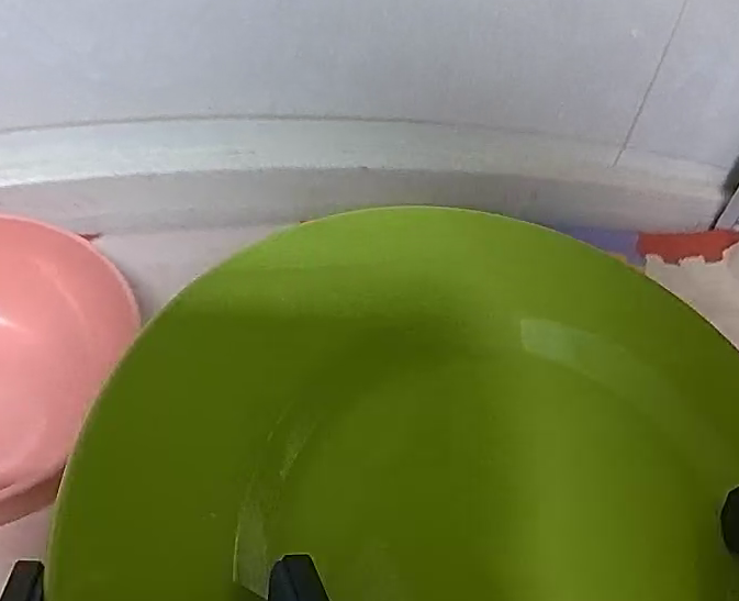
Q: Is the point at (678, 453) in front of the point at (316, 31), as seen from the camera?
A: yes
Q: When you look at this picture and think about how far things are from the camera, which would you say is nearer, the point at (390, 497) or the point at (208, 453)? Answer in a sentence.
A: That's the point at (208, 453).
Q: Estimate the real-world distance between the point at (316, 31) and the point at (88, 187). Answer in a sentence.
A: I'd say 121 millimeters.
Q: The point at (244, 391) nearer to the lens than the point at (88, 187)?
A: yes
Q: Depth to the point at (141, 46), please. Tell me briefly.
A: Approximately 251 millimeters.
